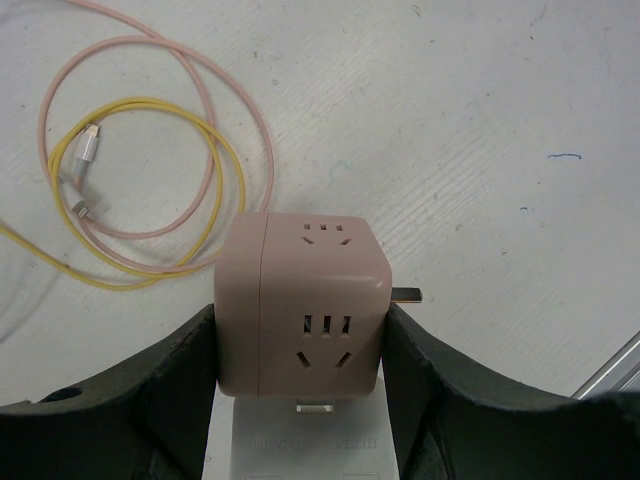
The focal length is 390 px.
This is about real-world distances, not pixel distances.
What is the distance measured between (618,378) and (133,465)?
0.320m

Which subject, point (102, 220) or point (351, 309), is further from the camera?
point (102, 220)

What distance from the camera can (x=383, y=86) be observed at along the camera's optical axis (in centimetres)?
23.5

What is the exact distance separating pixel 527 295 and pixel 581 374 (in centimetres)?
7.3

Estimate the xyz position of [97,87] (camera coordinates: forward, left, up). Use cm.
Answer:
(21.4, 12.7, 8.7)

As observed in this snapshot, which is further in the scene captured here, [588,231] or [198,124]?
[588,231]

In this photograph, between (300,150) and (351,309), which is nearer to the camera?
(351,309)

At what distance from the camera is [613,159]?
26.0 cm

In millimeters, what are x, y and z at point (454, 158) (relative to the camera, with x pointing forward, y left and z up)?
(245, -81, 53)

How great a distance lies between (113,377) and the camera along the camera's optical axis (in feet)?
0.269

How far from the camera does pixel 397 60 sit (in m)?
0.235

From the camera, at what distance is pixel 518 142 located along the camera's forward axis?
250 millimetres

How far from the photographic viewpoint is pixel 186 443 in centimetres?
9.6

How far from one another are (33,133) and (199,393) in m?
0.194

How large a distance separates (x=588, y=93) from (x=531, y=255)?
0.113m

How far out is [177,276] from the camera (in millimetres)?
228

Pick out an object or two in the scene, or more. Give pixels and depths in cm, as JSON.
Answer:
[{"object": "socket", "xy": [300, 260], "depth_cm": 12.4}, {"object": "white block", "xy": [300, 441], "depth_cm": 14.6}]

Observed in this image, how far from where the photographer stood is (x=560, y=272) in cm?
26.2
